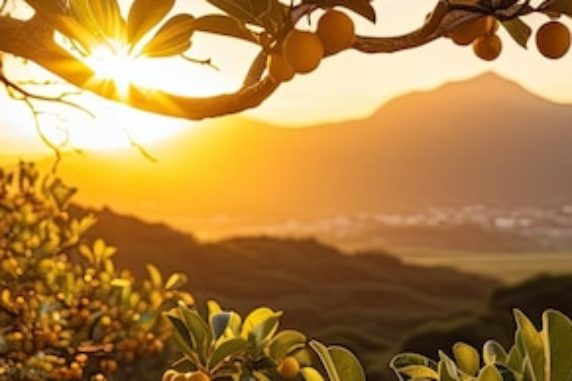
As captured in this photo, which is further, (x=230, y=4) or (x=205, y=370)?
(x=205, y=370)

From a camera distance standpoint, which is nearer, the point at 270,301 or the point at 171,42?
the point at 171,42

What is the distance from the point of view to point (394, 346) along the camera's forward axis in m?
18.6

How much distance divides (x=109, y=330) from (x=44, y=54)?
2.63 meters

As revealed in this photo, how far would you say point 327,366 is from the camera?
185cm

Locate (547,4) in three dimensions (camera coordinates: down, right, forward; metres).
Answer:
(-0.31, 0.44, 1.56)

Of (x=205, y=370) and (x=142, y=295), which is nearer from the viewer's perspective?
(x=205, y=370)

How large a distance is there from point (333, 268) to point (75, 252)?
24731mm

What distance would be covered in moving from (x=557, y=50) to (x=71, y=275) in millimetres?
2818

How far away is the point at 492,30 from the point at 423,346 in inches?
605

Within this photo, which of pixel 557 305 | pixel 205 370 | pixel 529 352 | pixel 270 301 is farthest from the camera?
pixel 270 301

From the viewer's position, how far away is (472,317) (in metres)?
17.1

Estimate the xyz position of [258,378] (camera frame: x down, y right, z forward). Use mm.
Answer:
(507, -75, 2391)

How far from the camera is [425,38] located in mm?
1602

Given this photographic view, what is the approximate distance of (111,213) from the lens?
855 inches

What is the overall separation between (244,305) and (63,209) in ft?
65.8

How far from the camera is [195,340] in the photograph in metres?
2.33

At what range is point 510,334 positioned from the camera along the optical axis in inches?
637

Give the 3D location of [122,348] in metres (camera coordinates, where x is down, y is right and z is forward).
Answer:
(0.72, -0.74, 3.98)

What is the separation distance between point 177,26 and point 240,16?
0.53 feet

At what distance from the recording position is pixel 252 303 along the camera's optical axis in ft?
79.6

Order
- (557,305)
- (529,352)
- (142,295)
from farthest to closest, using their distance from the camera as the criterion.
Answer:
1. (557,305)
2. (142,295)
3. (529,352)

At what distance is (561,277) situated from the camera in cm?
1864
